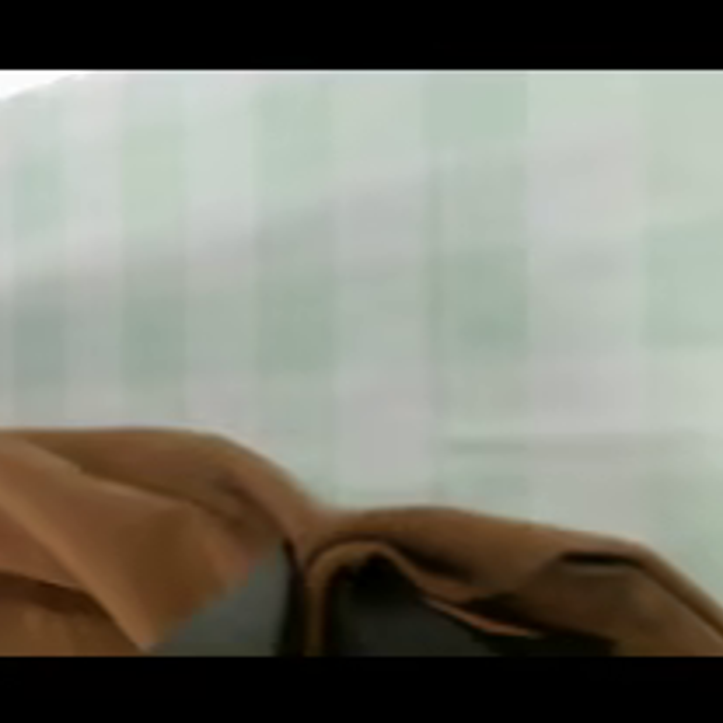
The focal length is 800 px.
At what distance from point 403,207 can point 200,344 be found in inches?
4.39

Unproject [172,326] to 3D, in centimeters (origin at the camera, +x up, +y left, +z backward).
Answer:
(1.7, 8.9, -37.3)

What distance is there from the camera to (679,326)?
27.3 centimetres

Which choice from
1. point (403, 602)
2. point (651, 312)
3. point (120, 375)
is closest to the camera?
point (403, 602)

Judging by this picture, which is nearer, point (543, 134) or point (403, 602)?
point (403, 602)

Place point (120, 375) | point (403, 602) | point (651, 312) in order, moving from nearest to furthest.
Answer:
point (403, 602) → point (651, 312) → point (120, 375)

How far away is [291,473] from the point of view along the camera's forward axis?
336 mm

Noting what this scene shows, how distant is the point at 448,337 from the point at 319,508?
0.285ft

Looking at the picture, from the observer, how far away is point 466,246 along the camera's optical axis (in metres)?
0.310

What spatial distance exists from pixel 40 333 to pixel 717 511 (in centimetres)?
32.5

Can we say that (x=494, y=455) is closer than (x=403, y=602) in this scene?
No

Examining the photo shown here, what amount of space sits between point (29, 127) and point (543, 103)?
10.51 inches

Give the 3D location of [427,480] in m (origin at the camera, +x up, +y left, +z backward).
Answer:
(-0.046, -0.025, -0.307)

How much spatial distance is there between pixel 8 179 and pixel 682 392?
34.8cm

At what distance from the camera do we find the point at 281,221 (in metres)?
0.348

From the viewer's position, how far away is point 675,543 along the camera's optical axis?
0.266m

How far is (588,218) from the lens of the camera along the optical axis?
29.1cm

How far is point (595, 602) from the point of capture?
26.8 centimetres

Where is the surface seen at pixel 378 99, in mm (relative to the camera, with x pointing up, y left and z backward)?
(106, -7, -333)

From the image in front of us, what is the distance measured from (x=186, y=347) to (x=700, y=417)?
21.6 centimetres

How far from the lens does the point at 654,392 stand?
0.274 meters

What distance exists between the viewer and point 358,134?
1.104 feet

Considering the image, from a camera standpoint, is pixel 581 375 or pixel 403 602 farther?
pixel 581 375
